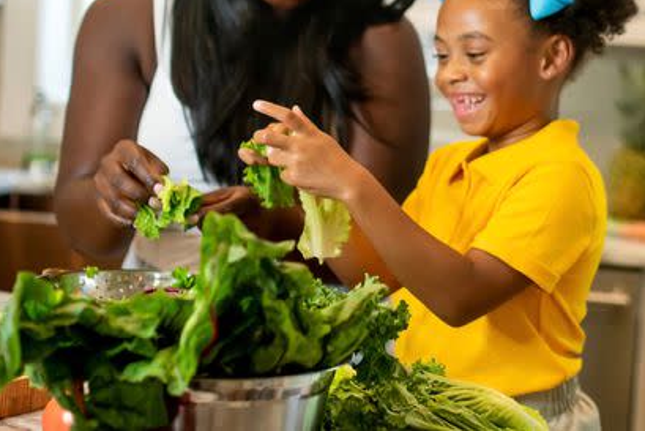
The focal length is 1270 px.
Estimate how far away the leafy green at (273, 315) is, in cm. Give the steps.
Endpoints: (187, 315), (406, 315)
True size ≈ 14.5 cm
Size in pixels = 406 − 187 = 219 px
Distance from the camera = focal length × true size ÷ size in pixels = 1270 × 14.5 ÷ 219 = 84.1 cm
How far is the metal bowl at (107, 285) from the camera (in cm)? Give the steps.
Endpoints: (42, 276), (173, 278)
True size ≈ 11.1 cm
Size in pixels = √((173 − 42)² + (278 − 276)²) = 131 px
Distance from the camera = focal length × true size ÷ size in pixels = 1270 × 11.1 ÷ 131 = 107.6 cm
